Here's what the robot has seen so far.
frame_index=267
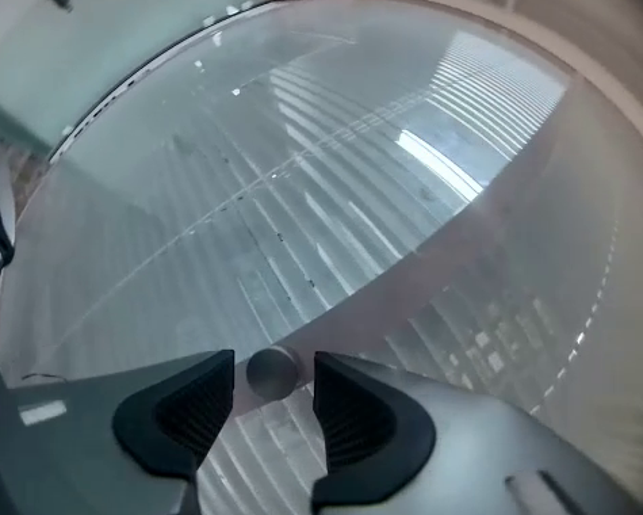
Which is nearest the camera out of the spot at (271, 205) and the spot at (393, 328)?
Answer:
The spot at (393, 328)
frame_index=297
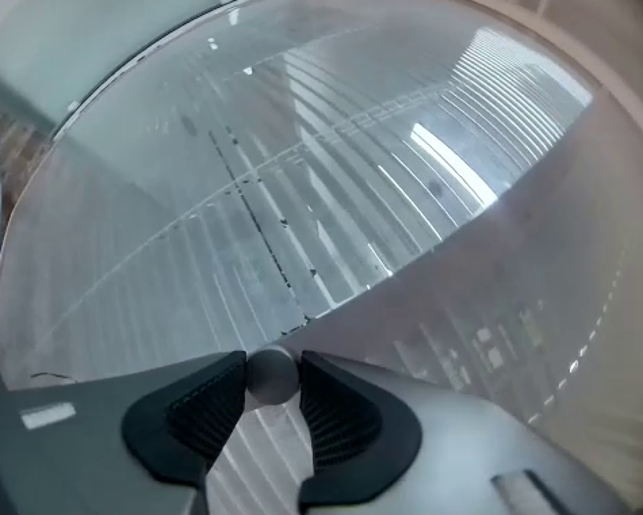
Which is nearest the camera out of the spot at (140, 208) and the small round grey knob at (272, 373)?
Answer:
The small round grey knob at (272, 373)
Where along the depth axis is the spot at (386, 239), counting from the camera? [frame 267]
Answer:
Approx. 14.5cm
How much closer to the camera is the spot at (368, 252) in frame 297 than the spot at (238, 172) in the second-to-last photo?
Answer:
5.8cm
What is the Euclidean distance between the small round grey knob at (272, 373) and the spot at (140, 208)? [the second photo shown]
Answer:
Approx. 20.6cm
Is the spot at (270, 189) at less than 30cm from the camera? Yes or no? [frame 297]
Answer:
Yes
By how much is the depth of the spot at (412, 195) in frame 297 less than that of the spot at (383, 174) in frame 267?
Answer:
2.9cm
